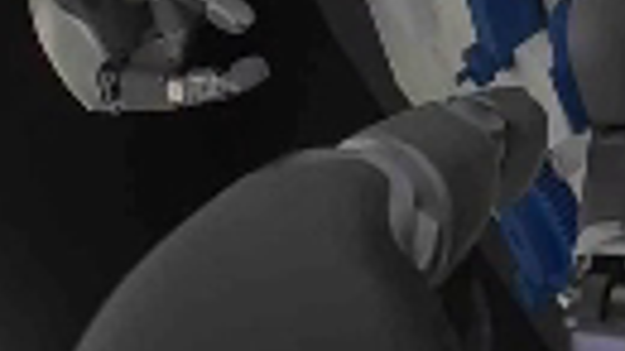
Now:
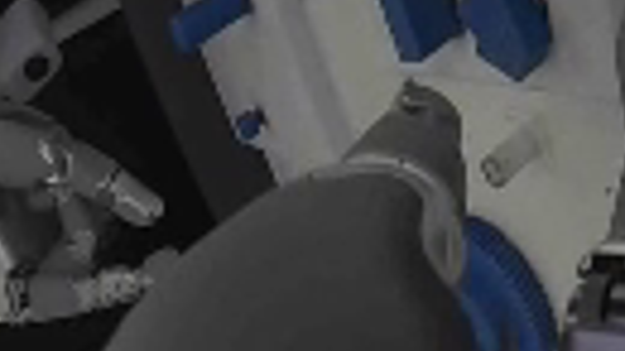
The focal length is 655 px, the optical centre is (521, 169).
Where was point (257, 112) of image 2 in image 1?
out of view
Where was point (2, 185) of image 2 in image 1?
out of view
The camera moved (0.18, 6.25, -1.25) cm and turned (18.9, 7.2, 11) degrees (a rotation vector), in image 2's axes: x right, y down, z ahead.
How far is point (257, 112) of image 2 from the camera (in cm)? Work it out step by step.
In image 1: out of view, so can't triangulate
Depth ≈ 34.4 cm
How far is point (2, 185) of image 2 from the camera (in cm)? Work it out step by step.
In image 1: out of view, so can't triangulate
Depth ≈ 31.8 cm
